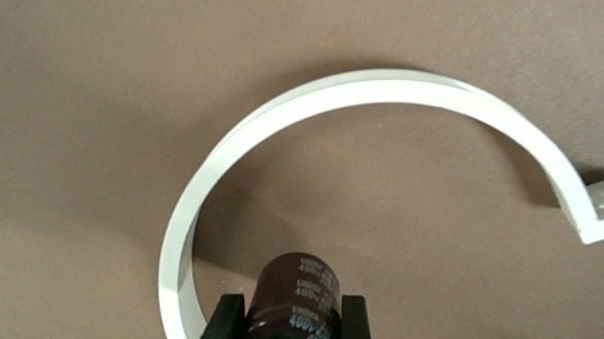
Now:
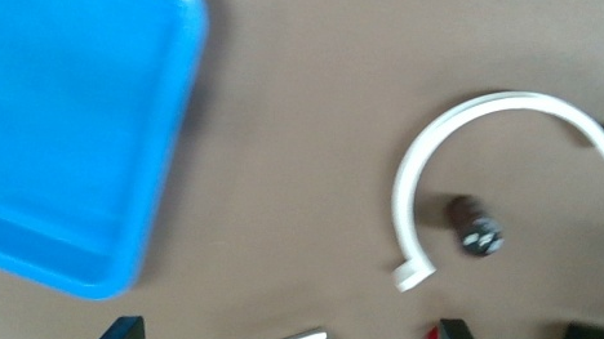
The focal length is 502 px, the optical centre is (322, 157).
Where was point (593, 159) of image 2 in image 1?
[554, 231]
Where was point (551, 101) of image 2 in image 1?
[497, 107]
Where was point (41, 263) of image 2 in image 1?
out of view
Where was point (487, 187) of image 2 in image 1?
[352, 247]
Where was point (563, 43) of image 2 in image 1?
out of view
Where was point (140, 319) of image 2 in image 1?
on the gripper
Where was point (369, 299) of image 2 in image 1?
out of view
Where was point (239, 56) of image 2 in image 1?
out of view
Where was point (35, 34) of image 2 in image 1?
out of view
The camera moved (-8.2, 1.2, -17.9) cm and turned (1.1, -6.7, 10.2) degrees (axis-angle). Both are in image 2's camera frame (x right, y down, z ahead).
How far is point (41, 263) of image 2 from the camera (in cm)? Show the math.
Same point in image 1: out of view, so can't triangulate
Estimated depth: about 38.7 cm
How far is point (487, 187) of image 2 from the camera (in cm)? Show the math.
Same point in image 1: (352, 247)
Lens distortion: small
Corrected for the turn = (352, 247) rotated by (-1.1, 6.7, -10.2) degrees = (428, 246)
Shift in x = 428 - 487 = -59 px
Pixels from centre = 428 - 322 = 106 px
Depth = (focal length * move right - pixels from centre * move ahead) / shift = (502 * (-8.2) - 106 * (-17.9)) / (-59) = (-4116.4 - (-1897.4)) / (-59) = -2219 / (-59) = 37.6 cm
